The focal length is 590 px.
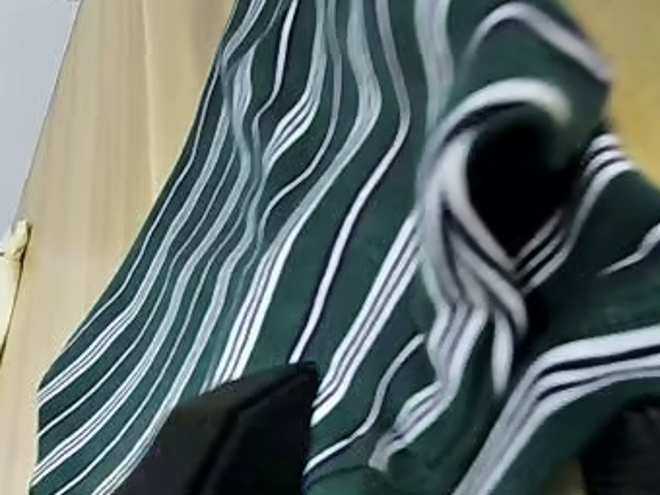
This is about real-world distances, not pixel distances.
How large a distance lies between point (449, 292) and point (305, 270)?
84mm

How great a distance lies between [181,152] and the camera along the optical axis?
13.08 inches

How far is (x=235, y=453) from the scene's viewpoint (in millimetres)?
69

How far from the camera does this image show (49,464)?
0.346 m

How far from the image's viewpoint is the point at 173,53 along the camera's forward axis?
0.413 meters

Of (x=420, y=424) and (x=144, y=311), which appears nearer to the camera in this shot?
(x=420, y=424)

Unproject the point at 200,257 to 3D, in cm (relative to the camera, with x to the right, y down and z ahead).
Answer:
(-5.4, 0.5, 26.8)

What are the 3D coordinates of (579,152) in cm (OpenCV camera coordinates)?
(4.2, -1.6, 9.5)

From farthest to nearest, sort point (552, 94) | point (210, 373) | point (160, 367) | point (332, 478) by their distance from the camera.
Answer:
point (160, 367) → point (210, 373) → point (332, 478) → point (552, 94)

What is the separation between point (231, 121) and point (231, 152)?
0.017 meters

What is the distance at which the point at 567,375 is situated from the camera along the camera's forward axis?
8.0 cm

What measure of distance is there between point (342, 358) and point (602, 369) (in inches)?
2.98

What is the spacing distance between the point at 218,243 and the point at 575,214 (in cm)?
18.4

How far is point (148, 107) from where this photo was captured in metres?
0.427

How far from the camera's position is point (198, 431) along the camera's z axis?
0.233 ft

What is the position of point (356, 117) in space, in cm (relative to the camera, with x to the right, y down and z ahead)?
(0.9, -3.9, 18.6)

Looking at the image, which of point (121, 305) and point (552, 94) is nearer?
point (552, 94)

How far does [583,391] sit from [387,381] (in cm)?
5.2

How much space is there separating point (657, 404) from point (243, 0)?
26.9 centimetres

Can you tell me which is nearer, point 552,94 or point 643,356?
point 643,356

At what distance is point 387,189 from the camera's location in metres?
0.159

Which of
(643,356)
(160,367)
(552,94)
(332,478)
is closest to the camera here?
(643,356)

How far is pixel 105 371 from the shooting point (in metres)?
0.335
